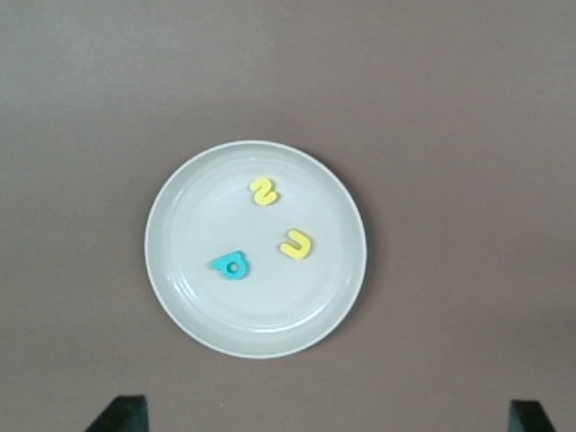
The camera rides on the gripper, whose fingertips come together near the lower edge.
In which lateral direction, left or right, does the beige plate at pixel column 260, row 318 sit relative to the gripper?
Left
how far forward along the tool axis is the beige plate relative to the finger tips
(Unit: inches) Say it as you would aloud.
Sixteen inches
